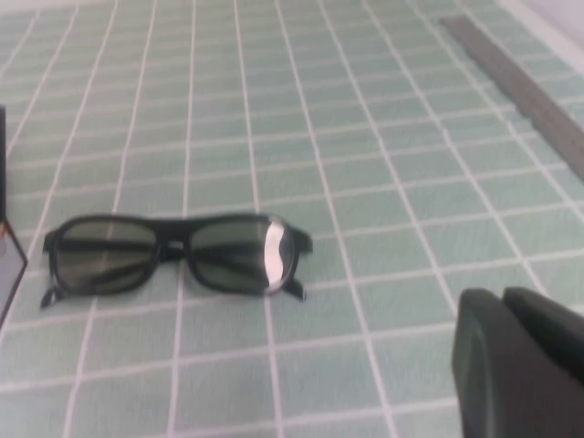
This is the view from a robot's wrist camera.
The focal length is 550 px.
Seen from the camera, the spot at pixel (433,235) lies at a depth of 341 millimeters.
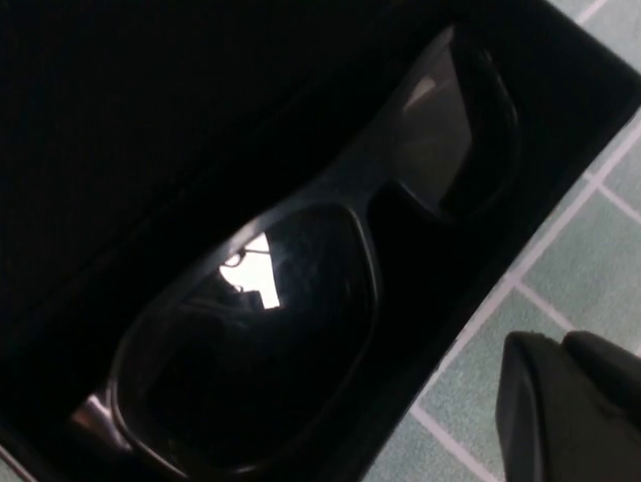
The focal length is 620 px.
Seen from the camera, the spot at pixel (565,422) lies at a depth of 81 millimeters.
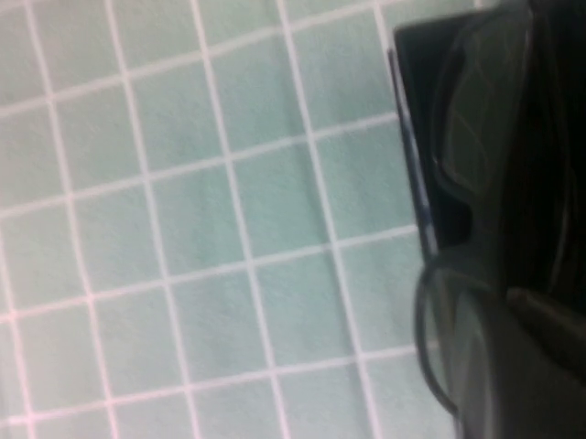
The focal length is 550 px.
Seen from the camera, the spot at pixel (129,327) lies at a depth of 255 millimeters.
